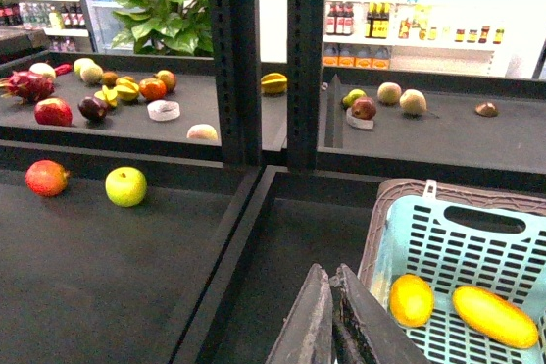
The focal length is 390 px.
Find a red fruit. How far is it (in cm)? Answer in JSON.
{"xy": [47, 178], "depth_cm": 84.2}
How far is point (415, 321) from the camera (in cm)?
55.1
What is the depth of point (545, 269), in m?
0.544
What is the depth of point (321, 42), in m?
0.736
